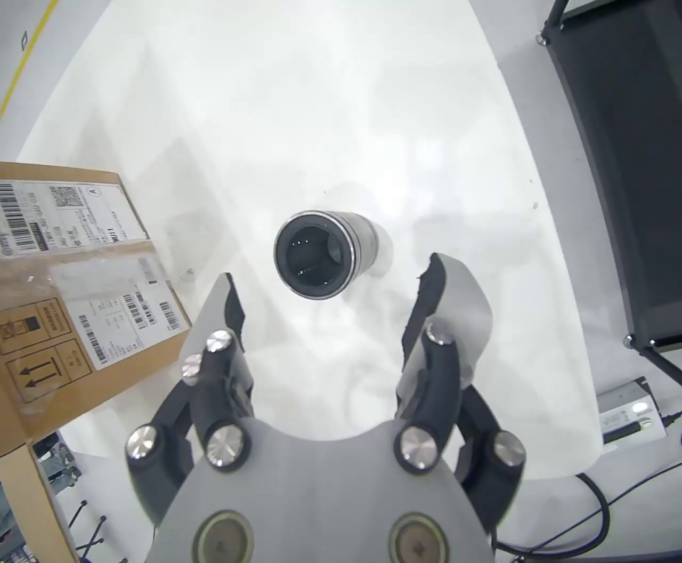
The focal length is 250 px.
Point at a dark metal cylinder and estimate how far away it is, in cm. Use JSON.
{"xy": [323, 251], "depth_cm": 18.5}
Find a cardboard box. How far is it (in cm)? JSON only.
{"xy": [93, 317], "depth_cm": 21.6}
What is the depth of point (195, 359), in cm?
8.0
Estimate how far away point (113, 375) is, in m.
0.211
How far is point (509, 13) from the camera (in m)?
0.566
